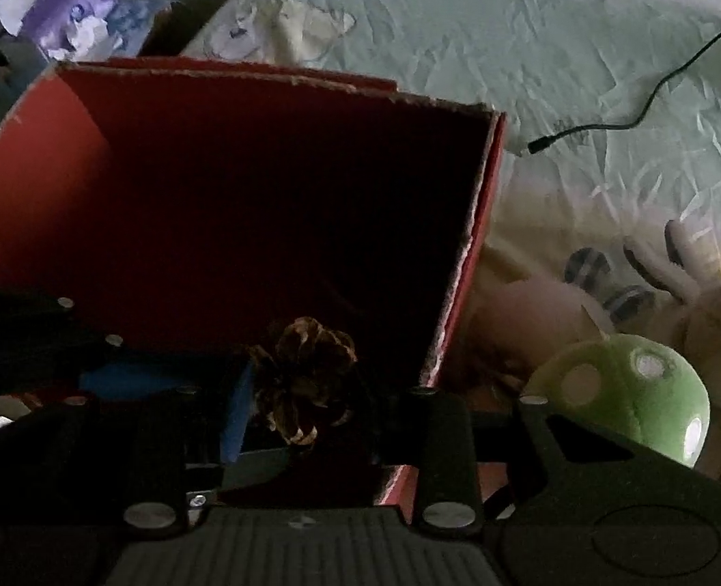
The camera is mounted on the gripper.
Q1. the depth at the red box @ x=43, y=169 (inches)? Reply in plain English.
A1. The red box @ x=43, y=169 is at a depth of 11.8 inches.

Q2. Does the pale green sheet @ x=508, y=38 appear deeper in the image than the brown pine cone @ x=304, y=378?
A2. yes

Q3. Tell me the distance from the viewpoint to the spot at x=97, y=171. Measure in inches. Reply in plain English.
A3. The spot at x=97, y=171 has a depth from the camera of 13.8 inches.

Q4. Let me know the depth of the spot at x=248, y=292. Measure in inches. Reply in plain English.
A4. The spot at x=248, y=292 sits 12.5 inches from the camera.

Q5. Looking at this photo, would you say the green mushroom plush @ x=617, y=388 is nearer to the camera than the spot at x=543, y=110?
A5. yes

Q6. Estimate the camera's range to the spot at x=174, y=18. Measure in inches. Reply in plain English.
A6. The distance between the lens and the spot at x=174, y=18 is 22.7 inches.

